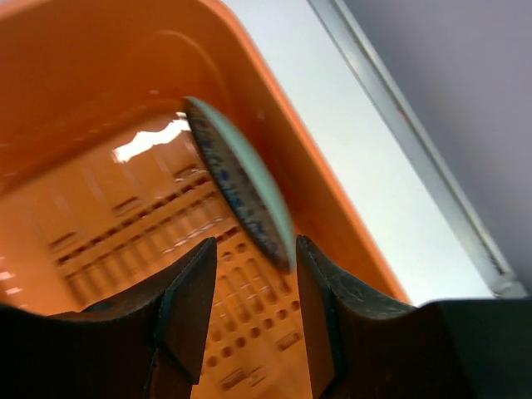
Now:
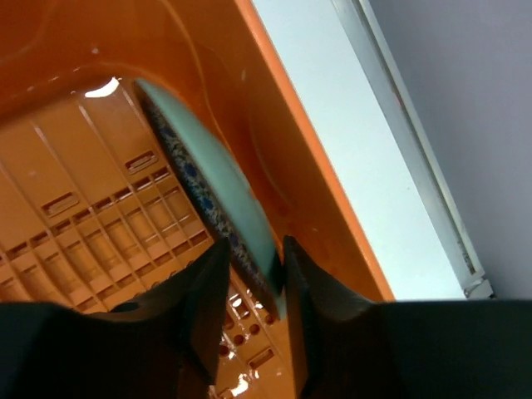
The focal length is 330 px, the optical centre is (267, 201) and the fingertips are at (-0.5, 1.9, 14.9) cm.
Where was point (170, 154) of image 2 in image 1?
[208, 162]
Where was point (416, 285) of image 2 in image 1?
[438, 283]
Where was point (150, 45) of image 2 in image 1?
[192, 83]
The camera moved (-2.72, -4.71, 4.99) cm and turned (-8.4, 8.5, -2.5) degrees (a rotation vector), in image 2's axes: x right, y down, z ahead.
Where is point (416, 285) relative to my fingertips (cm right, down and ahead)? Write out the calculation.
Match in image 1: (438, 283)
Lens distortion: small
With the camera's turn undone = (438, 283) rotated by (8.4, -8.5, 2.5) degrees = (374, 235)
Shift in y = 235 - 285 = -50 px
Pixels from centre = 235 - 201 = 34 px
Depth = (focal length * move down - pixels from centre * move ahead) / shift = (330 * (-4.71) - 34 * 4.99) / (-50) = (-1554.3 - 169.66) / (-50) = -1723.96 / (-50) = 34.5 cm
Right of the camera = (x - centre x) * depth / focal length = (416 - 267) * 34.5 / 330 = 15.6 cm
Down from the camera = (y - centre y) * depth / focal length = (285 - 201) * 34.5 / 330 = 8.8 cm
From the fingertips = (right, down, depth) - fingertips = (15.6, 8.8, 34.5) - (-0.5, 1.9, 14.9) = (16.1, 6.9, 19.6) cm
Would the fingertips close on that exact spot? no
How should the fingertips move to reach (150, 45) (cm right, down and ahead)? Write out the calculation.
Match in image 1: (192, 83)
Lens distortion: small
With the camera's turn undone = (192, 83) rotated by (8.4, -8.5, 2.5) degrees = (138, 13)
Shift in y = 13 - 45 = -32 px
Pixels from centre = 13 - 201 = -188 px
Depth = (focal length * move down - pixels from centre * move ahead) / shift = (330 * (-4.71) - (-188) * 4.99) / (-32) = (-1554.3 - (-938.12)) / (-32) = -616.18 / (-32) = 19.3 cm
Right of the camera ≈ -7.0 cm
Down from the camera ≈ -9.3 cm
From the fingertips = (right, down, depth) - fingertips = (-7.0, -9.3, 19.3) - (-0.5, 1.9, 14.9) = (-6.5, -11.2, 4.4) cm
Would the fingertips close on that exact spot? no
